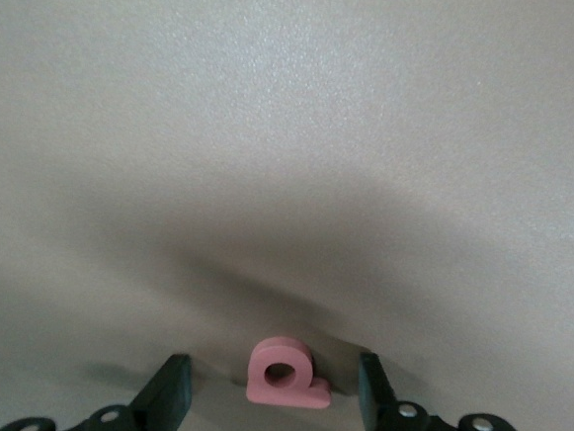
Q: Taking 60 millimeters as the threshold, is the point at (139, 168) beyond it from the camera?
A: yep
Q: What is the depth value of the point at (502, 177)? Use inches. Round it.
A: approx. 5 inches
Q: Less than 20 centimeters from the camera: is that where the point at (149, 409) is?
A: yep
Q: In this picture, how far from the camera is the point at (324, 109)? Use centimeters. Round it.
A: approx. 13 centimeters
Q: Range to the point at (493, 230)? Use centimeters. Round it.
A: approx. 14 centimeters
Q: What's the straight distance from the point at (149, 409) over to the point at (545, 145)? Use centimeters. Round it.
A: approx. 16 centimeters
